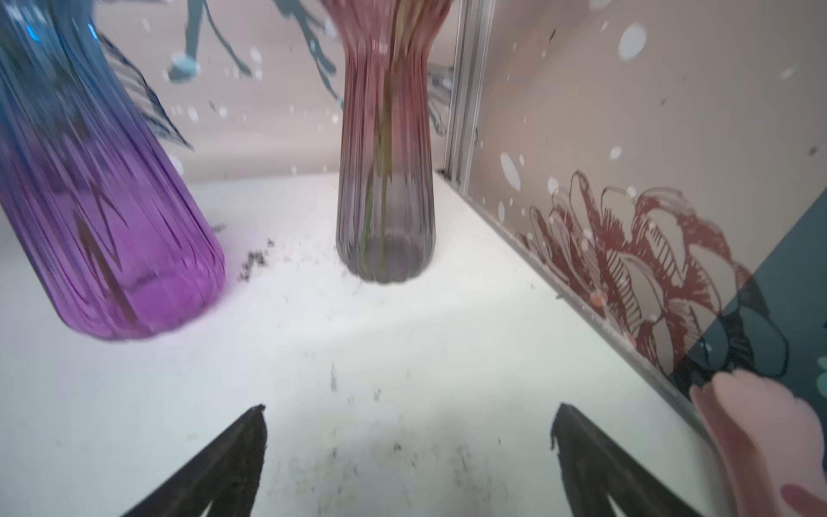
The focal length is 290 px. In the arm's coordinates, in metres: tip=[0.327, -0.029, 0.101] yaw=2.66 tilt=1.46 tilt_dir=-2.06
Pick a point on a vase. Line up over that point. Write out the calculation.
Vase: pixel (107, 221)
Where the gripper would land: below the image
Offset right in the image ≈ -0.185 m
Offset up in the image ≈ 0.111 m
Image right, in the arm's axes = (cos(yaw), sin(yaw)) = (cos(2.66), sin(2.66)) = (-0.886, 0.463)
Image up, in the arm's axes = (-sin(yaw), cos(yaw)) = (-0.463, -0.886)
Move = offset right * image right + offset up * image up = -0.185 * (-0.886, 0.463) + 0.111 * (-0.463, -0.886) = (0.113, -0.184) m
Goal = tip + move = (0.327, -0.029) + (0.113, -0.184) = (0.440, -0.213) m
Distance to move = sqrt(0.113^2 + (-0.184)^2) = 0.216 m
Lined up before moving (within 0.02 m)? 0.216 >= 0.02, so no
